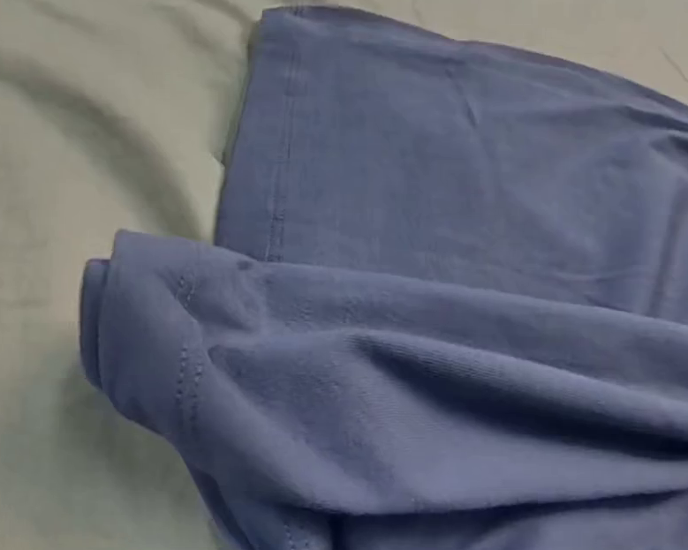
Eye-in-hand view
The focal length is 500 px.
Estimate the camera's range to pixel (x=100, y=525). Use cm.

10.4 cm

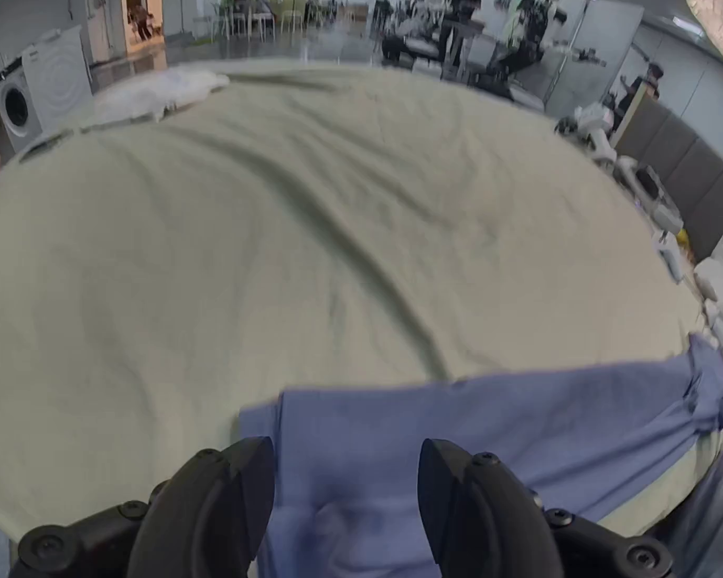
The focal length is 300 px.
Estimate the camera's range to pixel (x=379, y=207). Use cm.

29.3 cm

